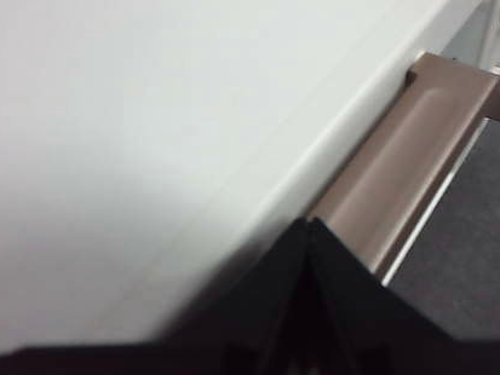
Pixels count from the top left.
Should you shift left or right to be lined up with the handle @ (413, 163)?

right

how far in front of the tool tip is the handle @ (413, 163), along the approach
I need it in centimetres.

3.7 centimetres

